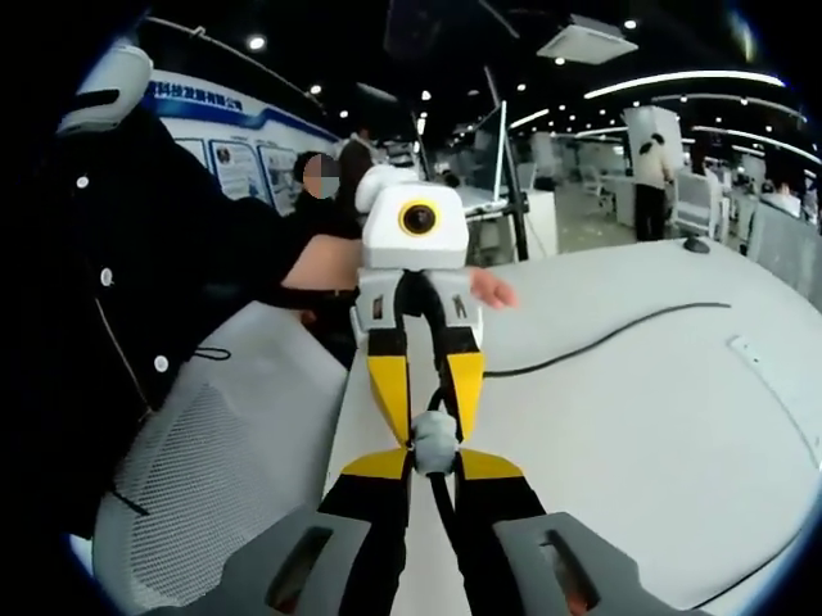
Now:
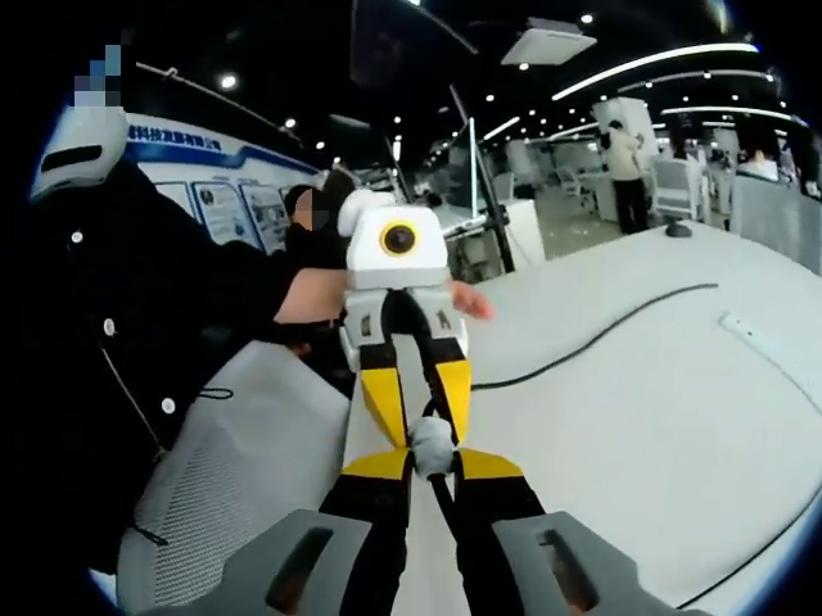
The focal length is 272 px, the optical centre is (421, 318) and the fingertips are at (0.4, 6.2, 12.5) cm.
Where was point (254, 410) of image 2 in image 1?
[251, 374]
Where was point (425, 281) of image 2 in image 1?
[443, 264]
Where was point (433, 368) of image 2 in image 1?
[444, 359]
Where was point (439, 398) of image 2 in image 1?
[448, 389]
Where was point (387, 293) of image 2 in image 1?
[402, 274]
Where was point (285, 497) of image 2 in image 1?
[276, 467]
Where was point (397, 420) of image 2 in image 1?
[401, 411]
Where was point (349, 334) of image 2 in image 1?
[360, 315]
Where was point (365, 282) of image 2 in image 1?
[380, 261]
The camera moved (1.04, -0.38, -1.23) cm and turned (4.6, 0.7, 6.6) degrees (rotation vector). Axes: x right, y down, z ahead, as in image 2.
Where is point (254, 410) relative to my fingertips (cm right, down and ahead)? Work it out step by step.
Match in image 1: (251, 374)
Lens distortion: too large to triangulate
Depth by eye ≈ 27.1 cm
Right of the camera ≈ -20.1 cm
Down from the camera ≈ 11.1 cm
From the fingertips = (right, down, depth) − fingertips = (-20.1, 11.1, 27.1) − (0.4, 6.2, 12.5) = (-20.5, 4.9, 14.6) cm
If I closed now, would that point be between the fingertips? no
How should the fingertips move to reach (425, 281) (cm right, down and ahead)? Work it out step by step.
Match in image 1: (443, 264)
Lens distortion: small
Corrected for the turn = (443, 264) rotated by (-4.6, -0.7, -6.6) degrees = (434, 284)
Disparity in x = 434 − 425 = 9 px, too small to triangulate
Depth by eye ≈ 19.8 cm
Right of the camera = (x − centre x) × depth / focal length = (425 − 421) × 19.8 / 272 = 0.3 cm
Down from the camera = (y − centre y) × depth / focal length = (281 − 318) × 19.8 / 272 = -2.7 cm
From the fingertips = (right, down, depth) − fingertips = (0.3, -2.7, 19.8) − (0.4, 6.2, 12.5) = (-0.1, -8.9, 7.3) cm
If I closed now, would that point be between the fingertips? no
